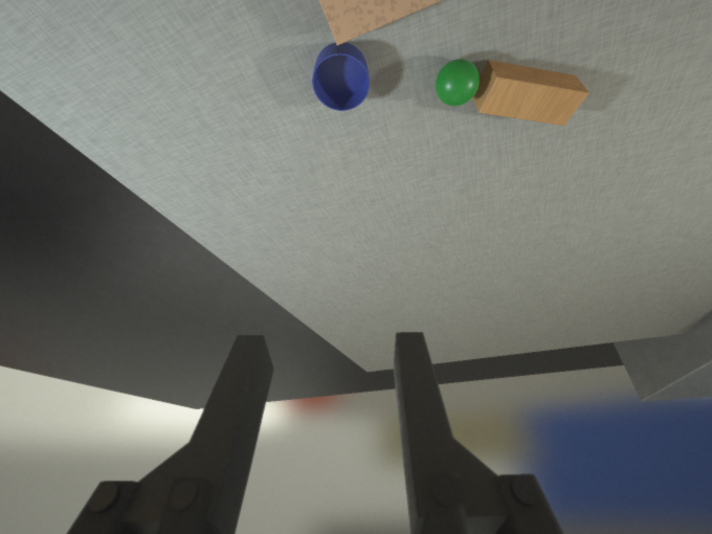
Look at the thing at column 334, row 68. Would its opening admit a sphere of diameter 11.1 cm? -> No
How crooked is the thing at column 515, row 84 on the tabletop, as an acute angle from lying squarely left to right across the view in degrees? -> Around 9 degrees
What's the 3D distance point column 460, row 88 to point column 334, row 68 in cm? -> Around 11.9 cm
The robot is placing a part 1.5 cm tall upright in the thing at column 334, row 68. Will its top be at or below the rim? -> Yes
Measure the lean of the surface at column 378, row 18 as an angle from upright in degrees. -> Around 90 degrees
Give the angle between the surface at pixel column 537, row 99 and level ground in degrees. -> Around 0 degrees
